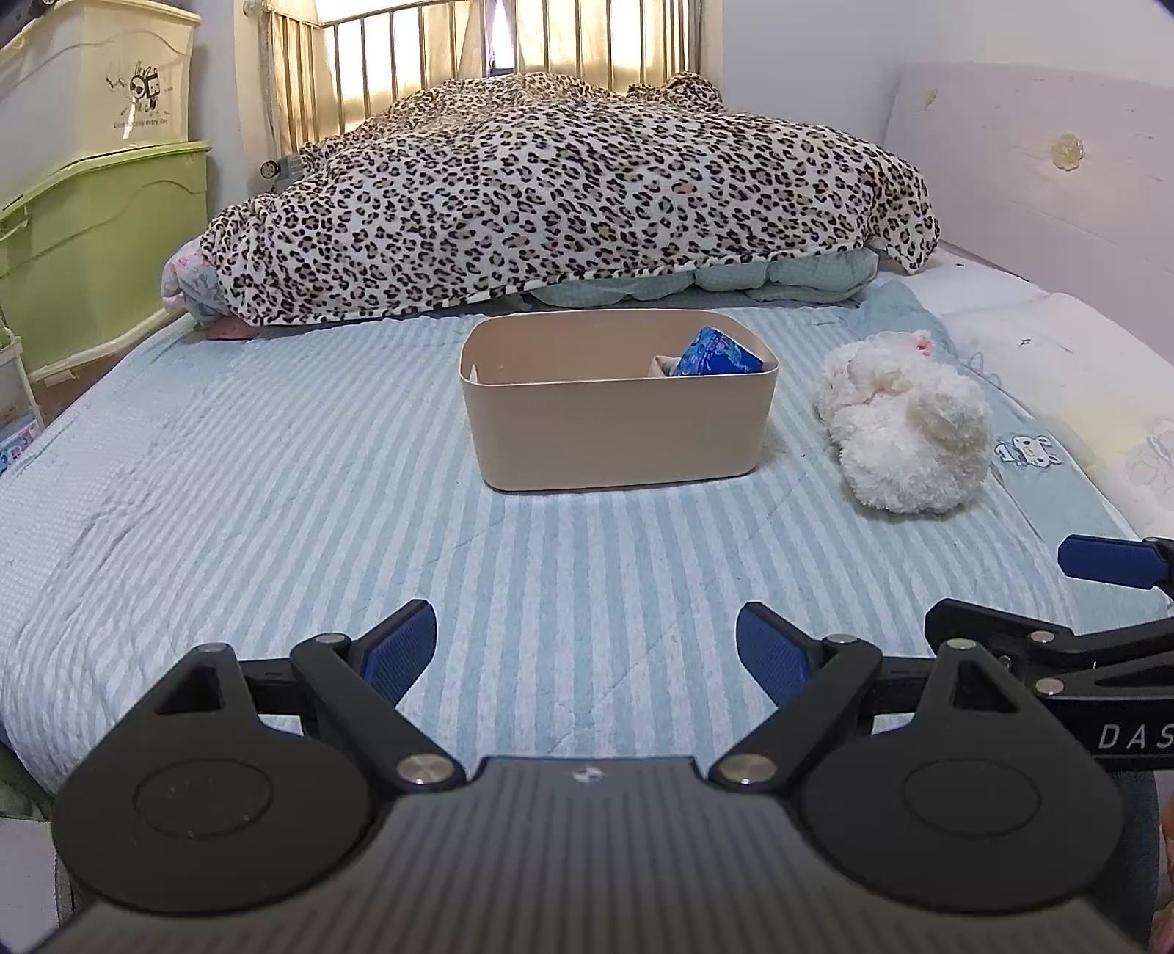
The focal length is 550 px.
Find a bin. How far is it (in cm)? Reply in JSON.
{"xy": [616, 434], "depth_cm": 47.0}
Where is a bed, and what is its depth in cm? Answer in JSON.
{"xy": [220, 513], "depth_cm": 47.4}
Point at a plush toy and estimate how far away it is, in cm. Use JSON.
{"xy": [907, 434], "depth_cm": 44.8}
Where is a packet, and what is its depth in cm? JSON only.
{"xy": [716, 354], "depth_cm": 50.8}
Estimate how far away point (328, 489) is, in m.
0.511
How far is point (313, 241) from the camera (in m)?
0.844
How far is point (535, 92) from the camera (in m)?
1.296
